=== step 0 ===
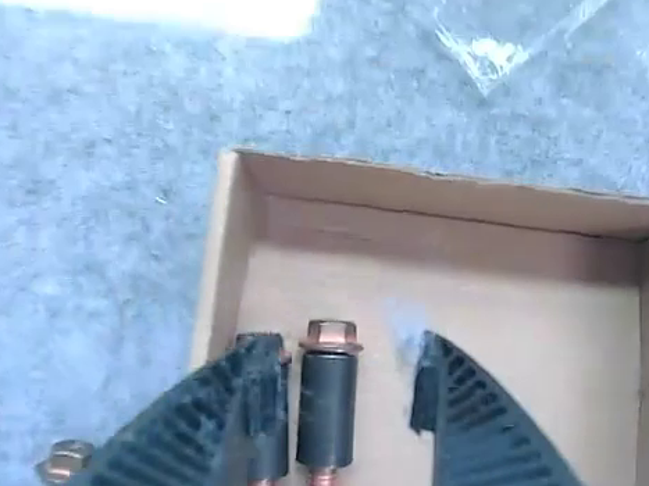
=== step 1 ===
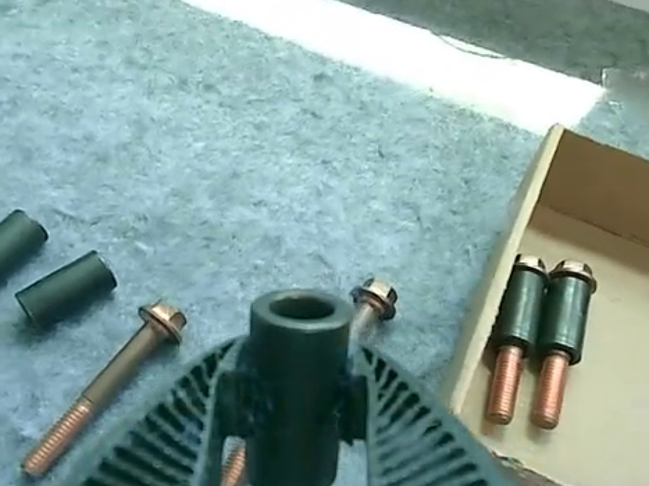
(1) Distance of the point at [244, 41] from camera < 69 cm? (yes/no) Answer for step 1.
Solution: yes
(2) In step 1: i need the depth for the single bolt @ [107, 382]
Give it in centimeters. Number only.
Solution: 23.1
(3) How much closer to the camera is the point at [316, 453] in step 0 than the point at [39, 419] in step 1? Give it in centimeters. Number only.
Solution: 3.6
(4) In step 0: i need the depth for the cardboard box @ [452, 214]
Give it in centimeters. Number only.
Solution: 21.4
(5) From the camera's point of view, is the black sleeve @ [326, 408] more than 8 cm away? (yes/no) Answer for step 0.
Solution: yes
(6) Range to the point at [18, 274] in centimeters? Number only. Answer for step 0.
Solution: 21.2
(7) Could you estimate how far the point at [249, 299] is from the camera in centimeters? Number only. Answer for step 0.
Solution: 21.4
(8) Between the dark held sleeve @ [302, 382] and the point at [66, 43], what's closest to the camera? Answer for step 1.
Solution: dark held sleeve @ [302, 382]
